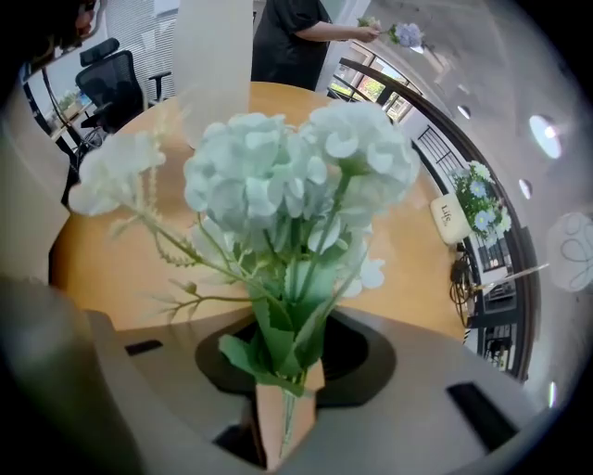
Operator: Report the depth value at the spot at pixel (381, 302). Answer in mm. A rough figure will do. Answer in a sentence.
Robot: The spot at pixel (381, 302) appears at a camera distance of 140 millimeters.
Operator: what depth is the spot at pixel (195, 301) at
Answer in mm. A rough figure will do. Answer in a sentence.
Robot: From the viewpoint of this photo, the spot at pixel (195, 301) is 102 millimeters away.
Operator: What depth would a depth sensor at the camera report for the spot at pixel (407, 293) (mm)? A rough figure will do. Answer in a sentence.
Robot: The distance from the camera to the spot at pixel (407, 293) is 156 millimeters.
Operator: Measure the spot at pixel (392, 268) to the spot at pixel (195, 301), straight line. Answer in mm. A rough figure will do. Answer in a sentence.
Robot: Measured in 3D, the distance from the spot at pixel (392, 268) to the spot at pixel (195, 301) is 225 millimeters.
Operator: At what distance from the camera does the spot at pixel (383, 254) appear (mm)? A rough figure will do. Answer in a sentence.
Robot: The distance between the lens and the spot at pixel (383, 254) is 167 millimeters.
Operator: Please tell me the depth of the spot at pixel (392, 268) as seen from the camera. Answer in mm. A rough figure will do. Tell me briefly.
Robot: The depth of the spot at pixel (392, 268) is 163 millimeters.
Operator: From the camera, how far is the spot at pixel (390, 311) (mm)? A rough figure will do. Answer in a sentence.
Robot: From the viewpoint of this photo, the spot at pixel (390, 311) is 140 millimeters away.
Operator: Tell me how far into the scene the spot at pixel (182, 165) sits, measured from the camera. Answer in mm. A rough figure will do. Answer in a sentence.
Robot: The distance from the camera to the spot at pixel (182, 165) comes out to 130 millimeters.
